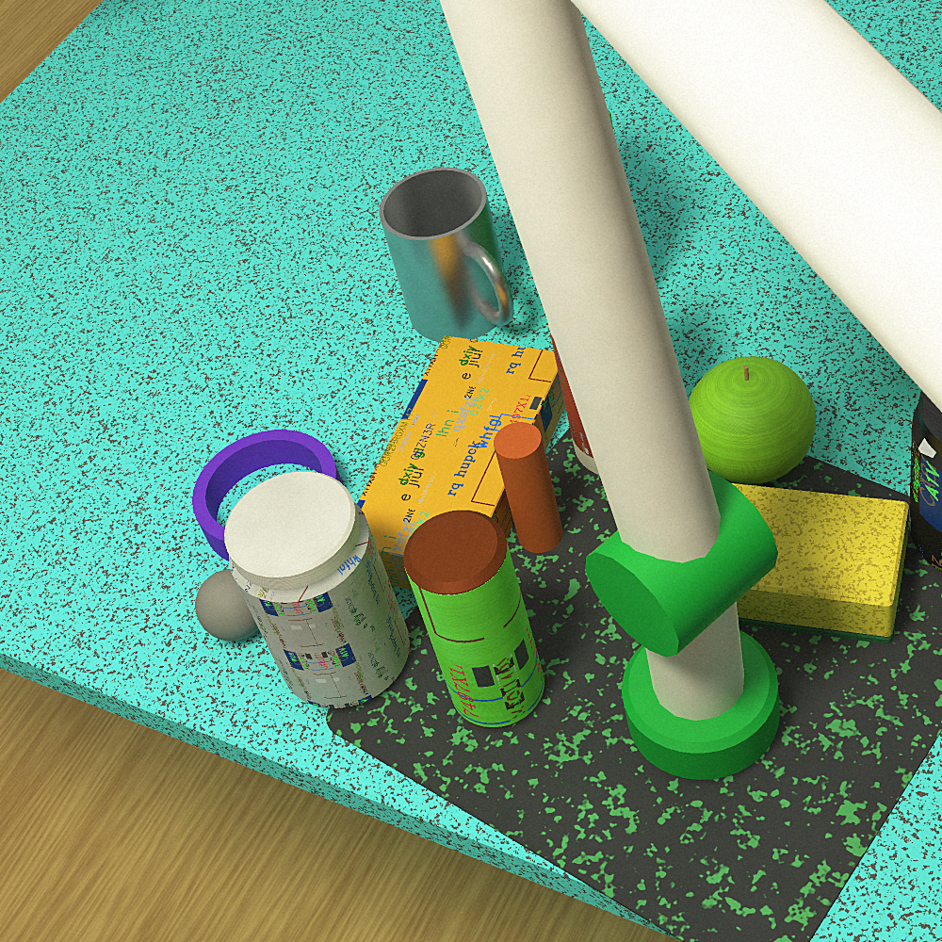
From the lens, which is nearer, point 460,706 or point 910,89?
point 910,89

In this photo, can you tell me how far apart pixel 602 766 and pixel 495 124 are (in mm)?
398

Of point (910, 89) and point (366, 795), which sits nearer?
point (910, 89)

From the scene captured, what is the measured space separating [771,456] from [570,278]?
0.33 m

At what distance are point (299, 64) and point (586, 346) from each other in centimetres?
77.5

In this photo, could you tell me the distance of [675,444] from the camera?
2.309 feet

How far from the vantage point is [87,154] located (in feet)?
4.37

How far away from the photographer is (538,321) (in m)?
1.11

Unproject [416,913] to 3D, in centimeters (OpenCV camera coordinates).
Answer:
(-5.7, 46.5, 171.3)

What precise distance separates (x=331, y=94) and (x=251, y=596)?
1.956 ft

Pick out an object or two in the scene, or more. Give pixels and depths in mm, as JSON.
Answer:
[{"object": "mug", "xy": [449, 263], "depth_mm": 1054}, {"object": "can", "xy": [475, 617], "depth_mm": 818}]

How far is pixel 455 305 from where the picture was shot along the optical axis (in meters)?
1.08

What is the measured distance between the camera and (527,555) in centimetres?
97.4

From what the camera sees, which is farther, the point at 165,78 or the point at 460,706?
the point at 165,78

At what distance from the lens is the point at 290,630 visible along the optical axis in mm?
865

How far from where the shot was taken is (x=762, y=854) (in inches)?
32.38

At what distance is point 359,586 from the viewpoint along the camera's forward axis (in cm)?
86.0

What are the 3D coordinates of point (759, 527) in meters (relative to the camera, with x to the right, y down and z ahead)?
(0.135, 0.026, 0.759)
